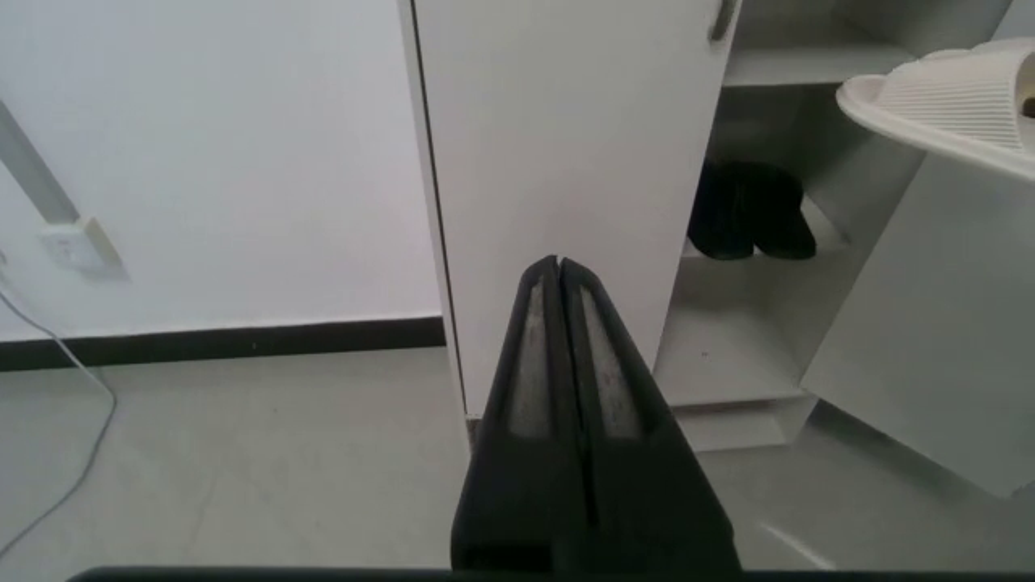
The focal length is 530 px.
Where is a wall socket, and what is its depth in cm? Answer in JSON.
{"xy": [76, 243], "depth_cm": 72.3}
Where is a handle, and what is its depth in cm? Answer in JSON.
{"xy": [723, 26], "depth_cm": 37.2}
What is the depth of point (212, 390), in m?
0.867
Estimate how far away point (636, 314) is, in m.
0.565
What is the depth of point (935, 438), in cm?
59.9
